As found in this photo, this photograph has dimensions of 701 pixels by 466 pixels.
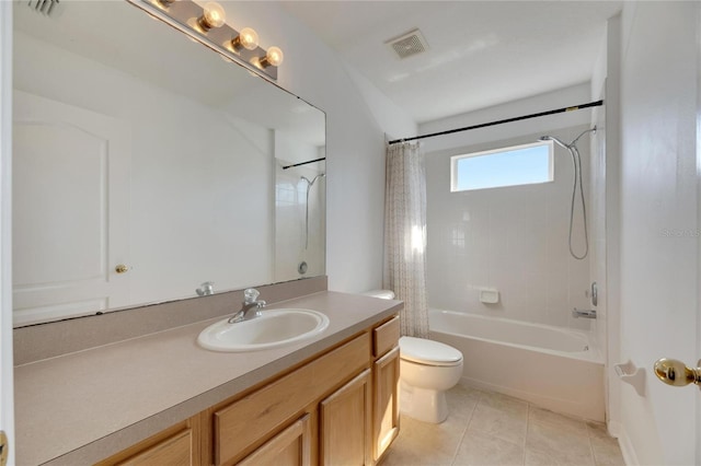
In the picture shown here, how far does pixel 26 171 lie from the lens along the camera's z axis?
0.83 meters

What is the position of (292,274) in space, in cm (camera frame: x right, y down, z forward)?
(-34, 24, 168)

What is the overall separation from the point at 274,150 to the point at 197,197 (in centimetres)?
55

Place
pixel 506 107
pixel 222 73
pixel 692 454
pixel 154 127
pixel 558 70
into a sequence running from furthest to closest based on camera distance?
pixel 506 107
pixel 558 70
pixel 222 73
pixel 154 127
pixel 692 454

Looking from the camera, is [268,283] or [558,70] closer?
[268,283]

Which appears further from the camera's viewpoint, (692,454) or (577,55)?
(577,55)

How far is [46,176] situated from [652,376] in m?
2.20

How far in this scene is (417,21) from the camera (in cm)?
176

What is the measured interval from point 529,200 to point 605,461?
1961mm

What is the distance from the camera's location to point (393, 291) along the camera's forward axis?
8.30 ft

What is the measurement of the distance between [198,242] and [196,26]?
94 centimetres

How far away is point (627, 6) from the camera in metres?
1.57

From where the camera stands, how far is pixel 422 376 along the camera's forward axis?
1861mm

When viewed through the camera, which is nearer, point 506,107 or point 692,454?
point 692,454

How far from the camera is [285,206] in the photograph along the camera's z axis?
167 centimetres

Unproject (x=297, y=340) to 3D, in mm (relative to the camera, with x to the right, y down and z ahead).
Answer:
(-181, 367, 964)

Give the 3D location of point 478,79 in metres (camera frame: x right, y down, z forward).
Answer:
(1.07, -1.29, 2.37)

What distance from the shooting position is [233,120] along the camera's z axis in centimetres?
139

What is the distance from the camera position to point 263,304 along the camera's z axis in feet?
4.09

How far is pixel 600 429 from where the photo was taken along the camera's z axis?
1.79 meters

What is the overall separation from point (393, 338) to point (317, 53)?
1860 mm

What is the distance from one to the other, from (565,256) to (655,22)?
197 cm

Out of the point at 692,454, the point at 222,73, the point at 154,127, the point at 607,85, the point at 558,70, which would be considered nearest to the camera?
the point at 692,454
